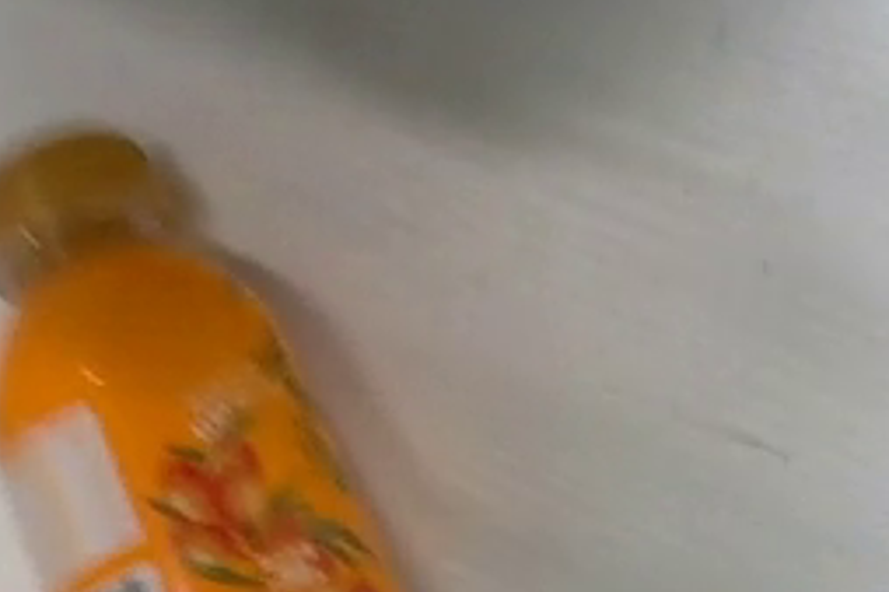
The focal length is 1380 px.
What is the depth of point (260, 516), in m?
0.238
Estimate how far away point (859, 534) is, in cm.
26.3
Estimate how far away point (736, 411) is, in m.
0.266
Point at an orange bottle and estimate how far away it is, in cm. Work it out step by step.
Pixel: (194, 520)
Edges: (8, 477), (289, 359)
Size in pixels = sqrt((289 - 8)^2 + (477 - 359)^2) = 305 px
True size ≈ 5.6 cm
Distance from the camera = focal length * true size / size in pixels = 1380 * 5.6 / 305 = 25.3 cm
